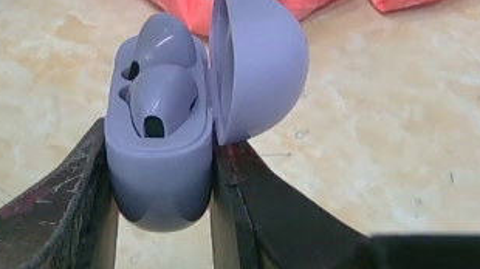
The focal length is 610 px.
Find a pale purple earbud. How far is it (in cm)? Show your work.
Location: (164, 88)
Edges: (131, 107), (197, 94)
Size in pixels = √((197 − 131)² + (107 − 94)²) = 67 px
Actual size ≈ 1.3 cm
Distance = focal length × actual size / size in pixels = 610 × 1.3 / 67 = 11.8 cm
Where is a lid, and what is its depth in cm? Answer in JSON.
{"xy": [257, 45], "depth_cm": 10.9}
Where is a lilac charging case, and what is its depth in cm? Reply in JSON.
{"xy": [246, 85], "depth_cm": 10.5}
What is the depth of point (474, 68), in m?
0.437
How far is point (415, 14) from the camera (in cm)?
48.8
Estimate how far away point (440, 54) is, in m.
0.449
